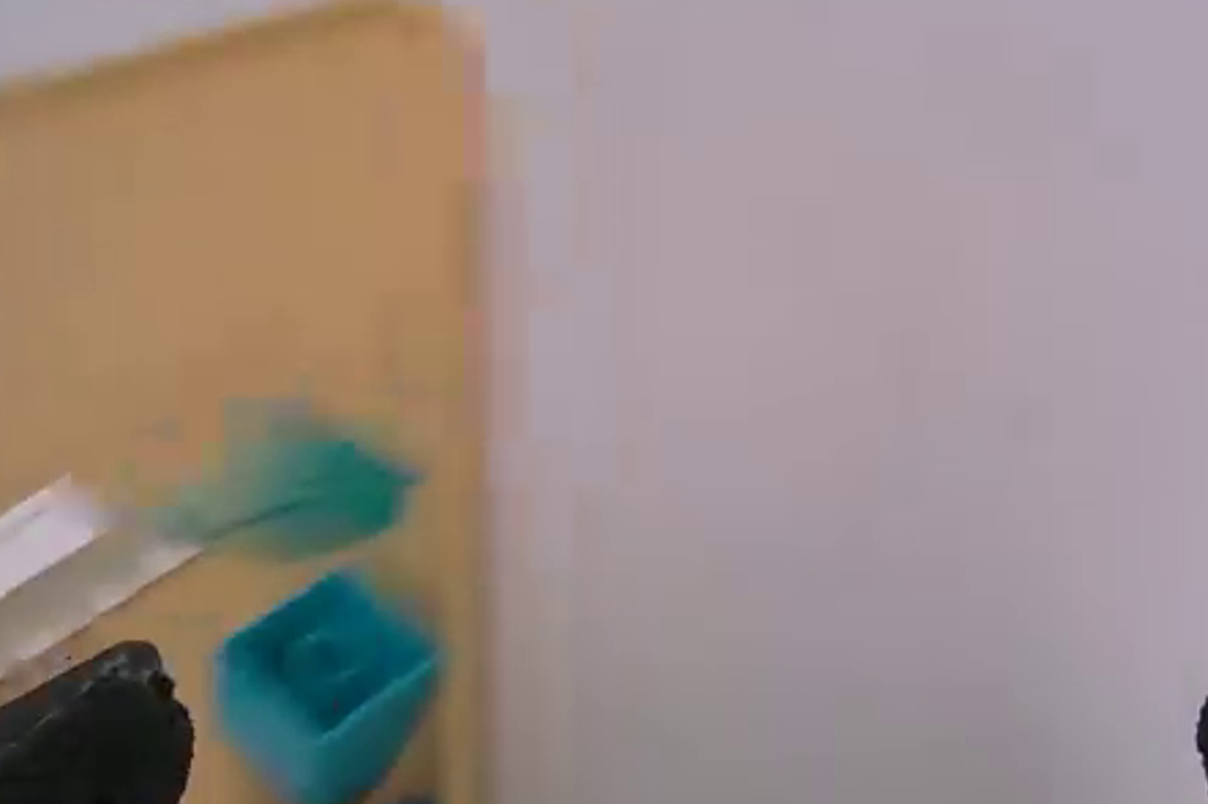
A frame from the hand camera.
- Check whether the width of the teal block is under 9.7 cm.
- yes
